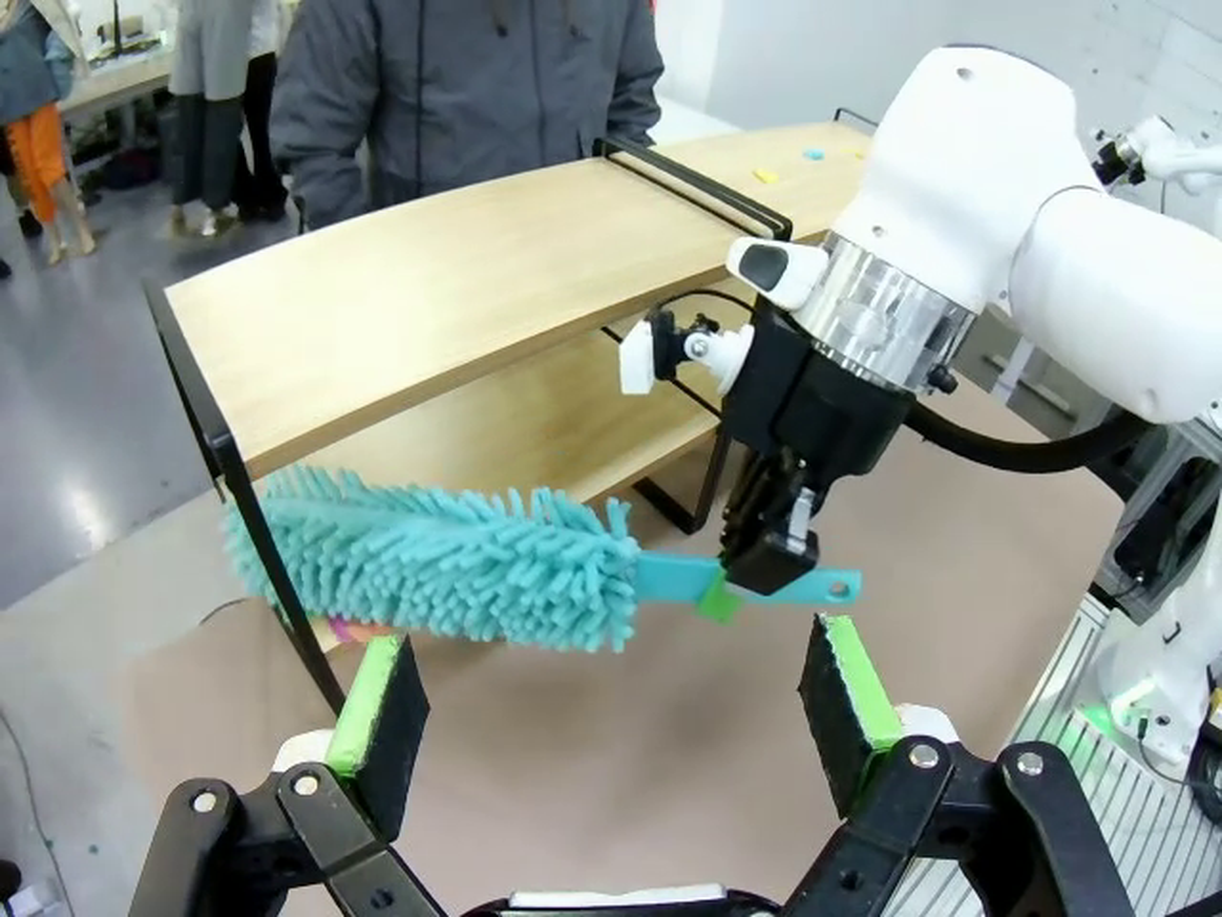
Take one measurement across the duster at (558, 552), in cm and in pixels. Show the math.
Real size ≈ 9.6 cm
Opposite edges: (547, 647), (566, 495)
Apparent size = sqrt((566 - 547)^2 + (647 - 495)^2) = 153 px
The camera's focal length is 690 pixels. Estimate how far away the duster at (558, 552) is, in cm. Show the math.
Distance from the camera = focal length * real size / apparent size = 690 * 9.6 / 153 = 43.3 cm
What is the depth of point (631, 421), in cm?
61.1
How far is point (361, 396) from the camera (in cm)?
33.7
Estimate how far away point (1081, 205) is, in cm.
24.4
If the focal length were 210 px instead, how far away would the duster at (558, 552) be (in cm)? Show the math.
Distance from the camera = focal length * real size / apparent size = 210 * 9.6 / 153 = 13.2 cm
